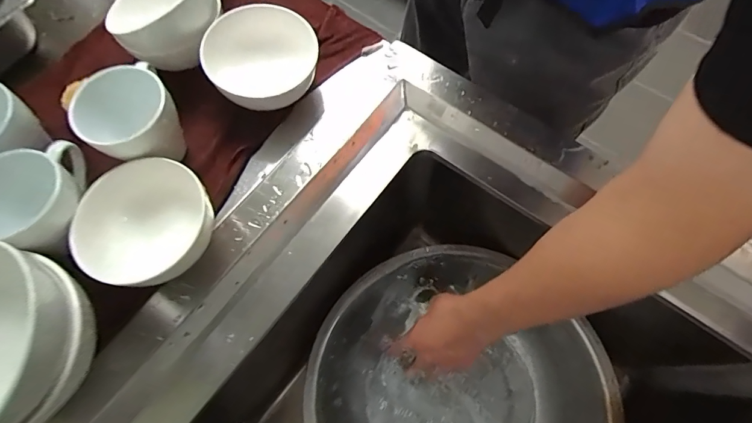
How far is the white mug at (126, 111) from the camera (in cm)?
39.3
